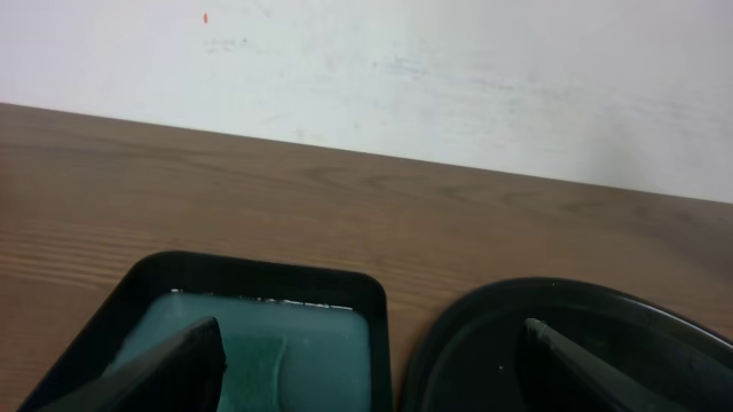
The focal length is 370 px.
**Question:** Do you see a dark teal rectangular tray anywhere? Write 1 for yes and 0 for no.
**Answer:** 1

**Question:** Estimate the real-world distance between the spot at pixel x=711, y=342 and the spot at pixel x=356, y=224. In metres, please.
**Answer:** 0.352 m

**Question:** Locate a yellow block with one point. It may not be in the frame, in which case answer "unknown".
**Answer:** unknown

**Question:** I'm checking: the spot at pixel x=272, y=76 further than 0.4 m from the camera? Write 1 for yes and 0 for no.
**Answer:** 1

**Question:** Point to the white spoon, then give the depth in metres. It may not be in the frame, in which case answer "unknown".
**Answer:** unknown

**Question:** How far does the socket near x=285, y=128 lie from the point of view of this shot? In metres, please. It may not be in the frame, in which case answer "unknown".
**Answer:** unknown

